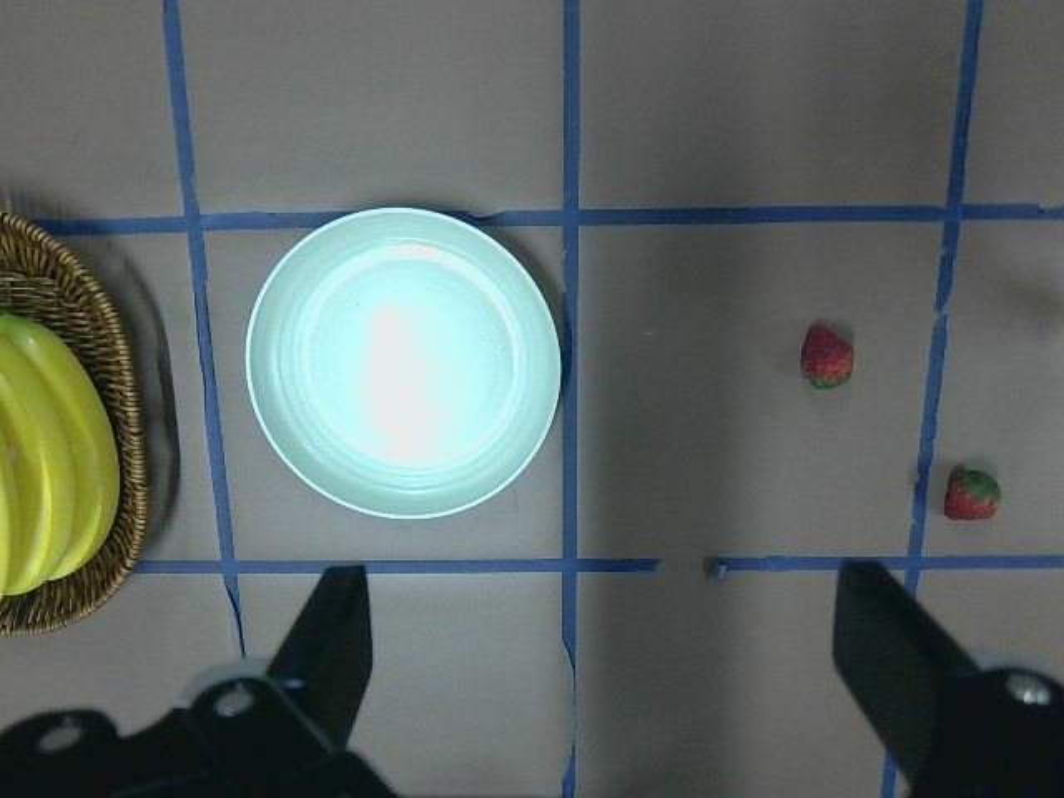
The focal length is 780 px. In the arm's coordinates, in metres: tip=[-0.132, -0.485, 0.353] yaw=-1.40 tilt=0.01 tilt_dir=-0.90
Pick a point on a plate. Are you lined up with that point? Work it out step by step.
Plate: pixel (404, 364)
Spot straight below the gripper: (571, 347)
Error right in the picture ≈ -0.107 m
Error up in the picture ≈ -0.008 m
Picture right, in the arm's axes = (cos(yaw), sin(yaw)) = (cos(-1.40), sin(-1.40)) = (0.170, -0.985)
Picture up, in the arm's axes = (-sin(yaw), cos(yaw)) = (0.985, 0.170)
Move = error right * picture right + error up * picture up = -0.107 * (0.170, -0.985) + (-0.008) * (0.985, 0.170) = (-0.026, 0.104) m
Goal = tip + move = (-0.132, -0.485) + (-0.026, 0.104) = (-0.158, -0.381) m
Length of the move = sqrt((-0.026)^2 + 0.104^2) = 0.107 m
Lined up (within 0.02 m)? 0.107 >= 0.02, so no
